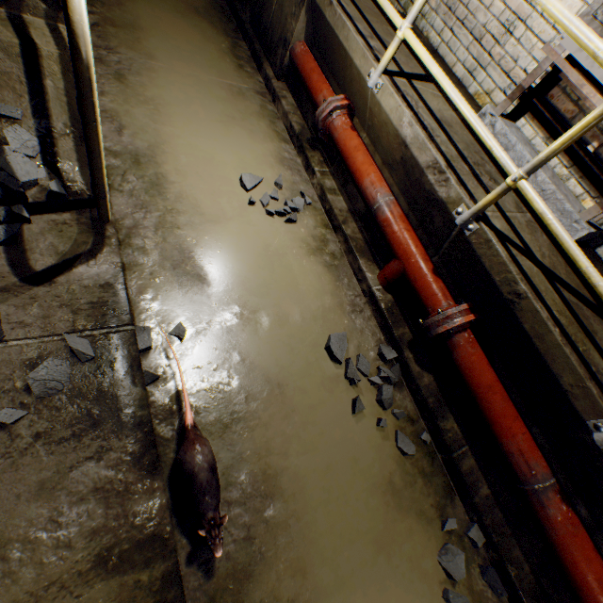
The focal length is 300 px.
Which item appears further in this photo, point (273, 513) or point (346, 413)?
point (346, 413)

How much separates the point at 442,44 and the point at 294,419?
3866mm

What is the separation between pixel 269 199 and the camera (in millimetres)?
2418

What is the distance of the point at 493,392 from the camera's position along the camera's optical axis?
1810 millimetres

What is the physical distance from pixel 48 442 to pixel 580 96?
3.80 metres

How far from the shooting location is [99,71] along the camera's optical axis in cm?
234

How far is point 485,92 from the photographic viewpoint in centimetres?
282

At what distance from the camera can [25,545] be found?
101 centimetres

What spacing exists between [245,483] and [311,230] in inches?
73.8

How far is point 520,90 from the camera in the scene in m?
2.36

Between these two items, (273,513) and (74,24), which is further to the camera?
(273,513)

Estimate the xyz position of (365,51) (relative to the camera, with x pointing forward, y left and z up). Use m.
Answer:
(2.20, -0.46, 1.83)

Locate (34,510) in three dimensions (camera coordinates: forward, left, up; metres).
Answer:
(1.05, 0.93, -0.73)

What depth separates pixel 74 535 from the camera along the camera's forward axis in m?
1.07

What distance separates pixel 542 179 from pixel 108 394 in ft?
10.4

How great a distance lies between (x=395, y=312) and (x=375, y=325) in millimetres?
182

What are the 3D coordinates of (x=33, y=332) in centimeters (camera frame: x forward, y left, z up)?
(129, 115, -13)

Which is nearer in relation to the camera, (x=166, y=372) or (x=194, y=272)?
(x=166, y=372)

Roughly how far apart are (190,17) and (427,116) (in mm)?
2986

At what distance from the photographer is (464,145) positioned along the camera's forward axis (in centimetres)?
217

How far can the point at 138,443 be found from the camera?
1.29 meters

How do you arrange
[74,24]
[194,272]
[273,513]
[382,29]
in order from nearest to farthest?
1. [74,24]
2. [273,513]
3. [194,272]
4. [382,29]

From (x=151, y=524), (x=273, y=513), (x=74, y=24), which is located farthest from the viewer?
(x=273, y=513)
